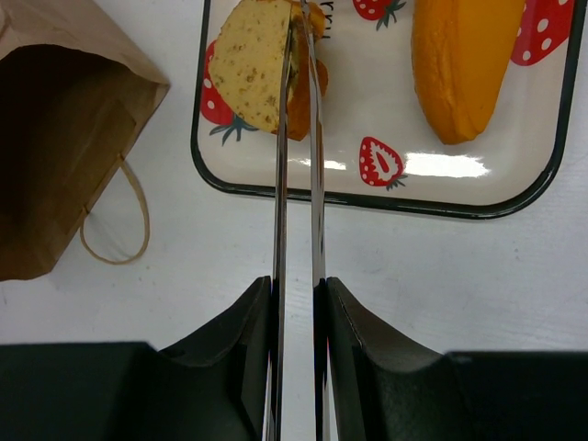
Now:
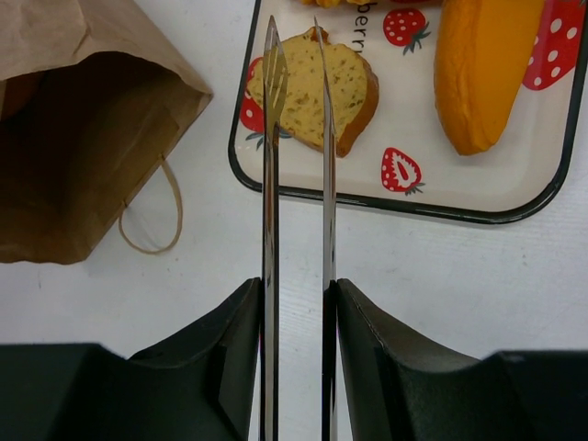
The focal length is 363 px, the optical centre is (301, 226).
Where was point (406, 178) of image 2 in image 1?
[387, 171]
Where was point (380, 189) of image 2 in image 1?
[359, 184]
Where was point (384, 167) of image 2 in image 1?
[362, 159]
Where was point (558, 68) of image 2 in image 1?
[549, 39]
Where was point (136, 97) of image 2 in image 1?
[85, 91]
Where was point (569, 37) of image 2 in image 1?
[561, 3]
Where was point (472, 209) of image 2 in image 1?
[460, 203]
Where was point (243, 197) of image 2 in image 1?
[212, 198]
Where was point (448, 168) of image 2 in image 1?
[432, 158]
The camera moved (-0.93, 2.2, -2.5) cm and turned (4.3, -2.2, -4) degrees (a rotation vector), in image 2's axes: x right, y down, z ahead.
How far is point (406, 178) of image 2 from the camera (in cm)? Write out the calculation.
In image 1: (387, 171)
Lens distortion: small
Corrected for the turn = (387, 171) rotated by (-4.3, 2.2, 4) degrees = (404, 205)
Parallax in y = 205 − 178 = 27 px
Pixels from centre = 205 − 226 = -21 px
Depth = (focal length × move down − pixels from centre × move ahead) / parallax = (363 × 2.2 − (-21) × (-2.5)) / 27 = (798.6 − 52.5) / 27 = 746.1 / 27 = 27.6 cm
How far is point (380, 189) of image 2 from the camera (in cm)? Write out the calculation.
In image 1: (359, 184)
Lens distortion: small
Corrected for the turn = (359, 184) rotated by (-4.3, 2.2, 4) degrees = (375, 216)
Parallax in y = 216 − 189 = 27 px
Pixels from centre = 216 − 226 = -10 px
Depth = (focal length × move down − pixels from centre × move ahead) / parallax = (363 × 2.2 − (-10) × (-2.5)) / 27 = (798.6 − 25) / 27 = 773.6 / 27 = 28.7 cm
